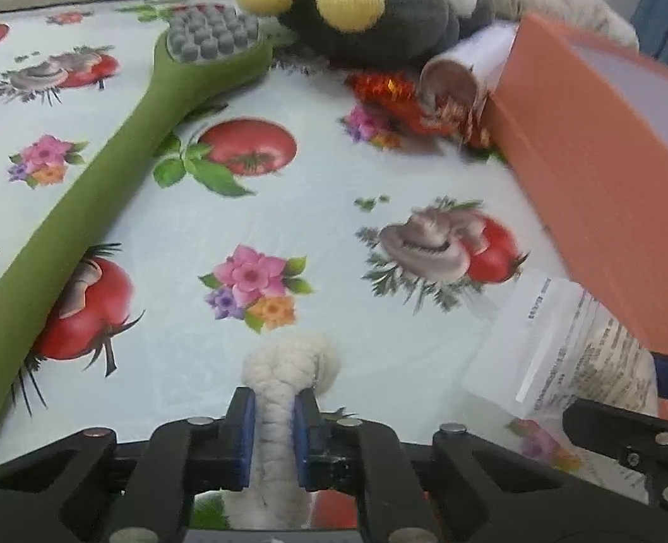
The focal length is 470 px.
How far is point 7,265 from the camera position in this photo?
0.735 feet

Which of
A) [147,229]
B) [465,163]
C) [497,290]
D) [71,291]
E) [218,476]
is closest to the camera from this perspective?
[218,476]

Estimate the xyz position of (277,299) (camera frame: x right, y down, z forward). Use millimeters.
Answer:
(-30, 15, 250)

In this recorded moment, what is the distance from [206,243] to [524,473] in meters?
0.222

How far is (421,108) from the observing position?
1.270 feet

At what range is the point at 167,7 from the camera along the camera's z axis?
1.519 ft

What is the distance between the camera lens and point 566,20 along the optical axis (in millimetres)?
726

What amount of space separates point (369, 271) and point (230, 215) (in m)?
0.090

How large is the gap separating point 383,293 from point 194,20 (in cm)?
27.9

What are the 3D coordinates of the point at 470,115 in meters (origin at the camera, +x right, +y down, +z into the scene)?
(0.117, -0.131, 0.374)

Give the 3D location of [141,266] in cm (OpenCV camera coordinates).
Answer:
(-10.5, -0.4, 24.5)

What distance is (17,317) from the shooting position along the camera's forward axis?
184mm

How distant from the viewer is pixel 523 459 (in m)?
0.084

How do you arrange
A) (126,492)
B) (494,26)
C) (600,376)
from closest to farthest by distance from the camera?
(126,492)
(600,376)
(494,26)

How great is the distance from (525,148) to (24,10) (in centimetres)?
59.3

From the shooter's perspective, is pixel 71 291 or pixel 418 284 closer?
pixel 71 291

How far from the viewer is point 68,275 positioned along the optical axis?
0.218 metres

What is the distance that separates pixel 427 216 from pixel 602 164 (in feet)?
0.429

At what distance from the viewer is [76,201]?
0.232 metres

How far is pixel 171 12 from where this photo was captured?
45.3cm

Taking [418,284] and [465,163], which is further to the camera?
[465,163]

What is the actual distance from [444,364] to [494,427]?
0.043 metres

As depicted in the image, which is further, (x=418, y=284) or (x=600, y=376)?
(x=418, y=284)
